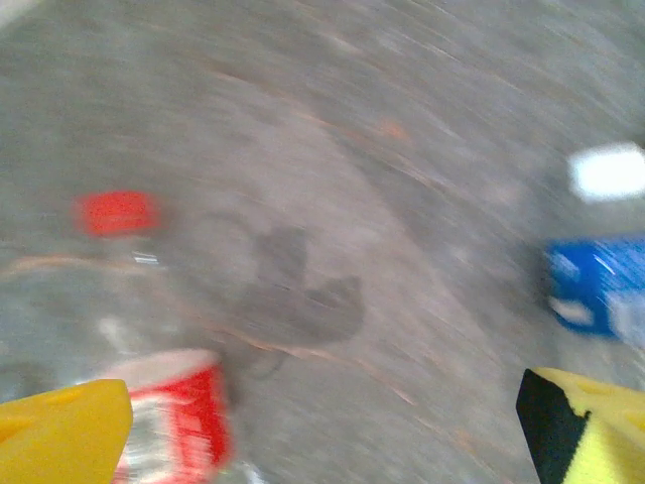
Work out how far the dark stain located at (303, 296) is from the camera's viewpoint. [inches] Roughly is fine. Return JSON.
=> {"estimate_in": 9}
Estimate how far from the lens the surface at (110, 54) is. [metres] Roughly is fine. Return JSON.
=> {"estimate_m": 0.21}
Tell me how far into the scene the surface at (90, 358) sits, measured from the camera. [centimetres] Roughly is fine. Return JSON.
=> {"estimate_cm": 21}
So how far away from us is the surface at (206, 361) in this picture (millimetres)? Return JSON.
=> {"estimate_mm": 210}
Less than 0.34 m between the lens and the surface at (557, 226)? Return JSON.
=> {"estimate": true}
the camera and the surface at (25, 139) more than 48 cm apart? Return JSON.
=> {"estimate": false}
